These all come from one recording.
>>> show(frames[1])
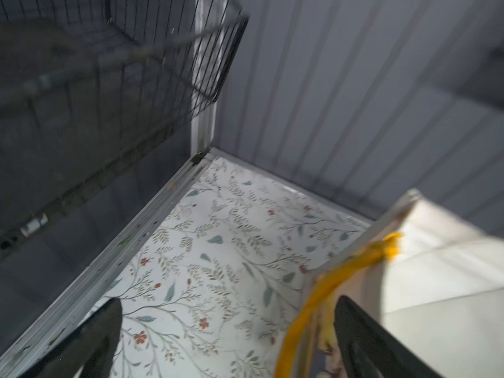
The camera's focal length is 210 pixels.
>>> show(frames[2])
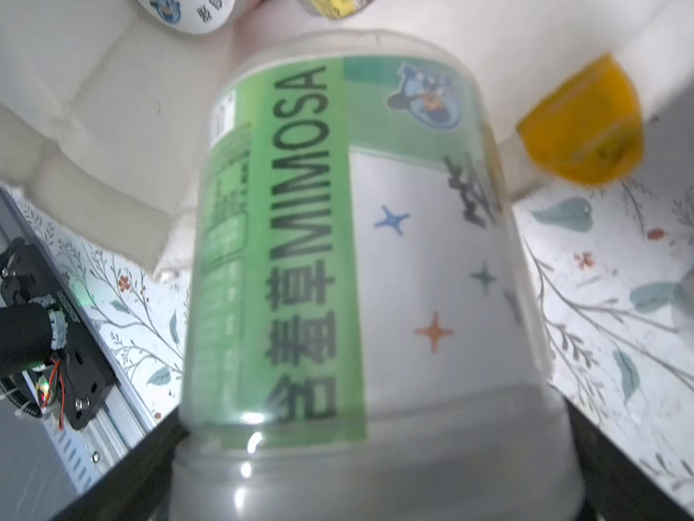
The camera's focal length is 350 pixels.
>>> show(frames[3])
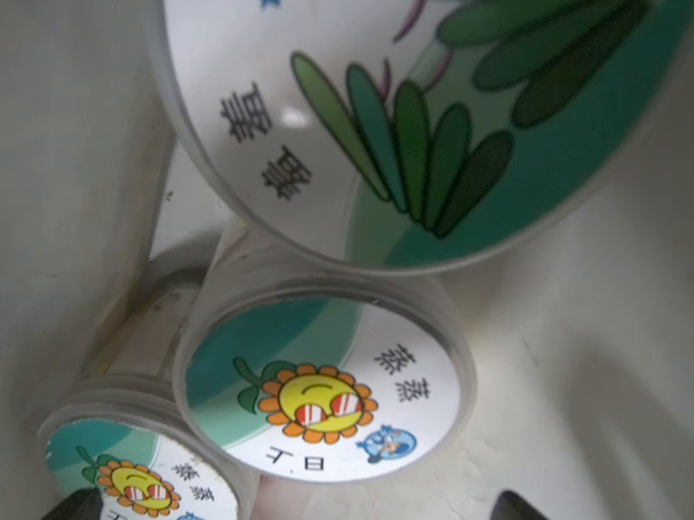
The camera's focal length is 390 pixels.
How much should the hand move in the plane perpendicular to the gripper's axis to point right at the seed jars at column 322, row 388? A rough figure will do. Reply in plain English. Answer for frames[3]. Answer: Roughly 1 centimetre to the right and 2 centimetres up.
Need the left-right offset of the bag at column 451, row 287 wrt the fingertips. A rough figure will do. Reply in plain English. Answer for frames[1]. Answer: Estimate: 26 centimetres to the right.
